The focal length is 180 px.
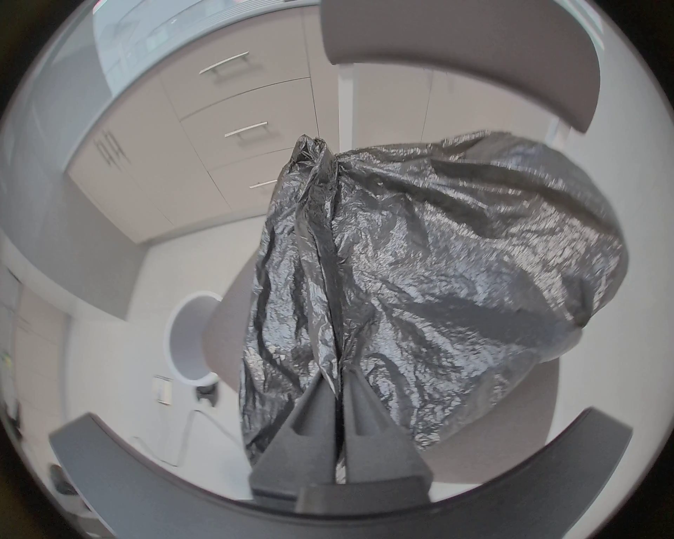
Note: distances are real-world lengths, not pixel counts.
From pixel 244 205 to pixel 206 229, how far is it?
355 mm

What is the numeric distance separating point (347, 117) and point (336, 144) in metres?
0.10

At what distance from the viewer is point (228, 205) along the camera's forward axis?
72.5cm

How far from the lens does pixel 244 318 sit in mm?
154

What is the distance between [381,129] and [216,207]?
756mm

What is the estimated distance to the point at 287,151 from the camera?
1.854ft

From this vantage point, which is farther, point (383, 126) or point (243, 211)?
point (243, 211)

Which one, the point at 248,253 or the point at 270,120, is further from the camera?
the point at 248,253

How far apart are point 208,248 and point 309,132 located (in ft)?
2.38

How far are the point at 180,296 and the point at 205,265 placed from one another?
19.3 cm

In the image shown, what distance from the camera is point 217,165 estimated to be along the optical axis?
0.55 metres

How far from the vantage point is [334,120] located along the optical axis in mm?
487

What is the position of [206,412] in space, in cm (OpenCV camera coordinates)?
(-45.7, 50.0, 44.6)

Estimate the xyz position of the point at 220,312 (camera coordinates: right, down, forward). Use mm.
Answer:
(-123, 45, 169)

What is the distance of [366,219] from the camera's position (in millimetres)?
179

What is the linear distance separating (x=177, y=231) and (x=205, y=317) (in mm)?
743

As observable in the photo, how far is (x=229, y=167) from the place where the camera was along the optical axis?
0.57 metres

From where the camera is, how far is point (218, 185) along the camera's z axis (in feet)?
2.05

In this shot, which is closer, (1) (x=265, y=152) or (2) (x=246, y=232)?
(1) (x=265, y=152)

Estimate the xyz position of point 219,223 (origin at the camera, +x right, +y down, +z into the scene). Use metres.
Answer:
(-0.638, -0.254, 0.870)

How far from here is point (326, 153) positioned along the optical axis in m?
0.19

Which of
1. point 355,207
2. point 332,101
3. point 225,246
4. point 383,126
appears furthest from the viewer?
point 225,246

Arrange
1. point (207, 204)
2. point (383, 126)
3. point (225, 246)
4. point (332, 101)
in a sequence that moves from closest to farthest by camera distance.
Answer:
point (332, 101)
point (383, 126)
point (207, 204)
point (225, 246)
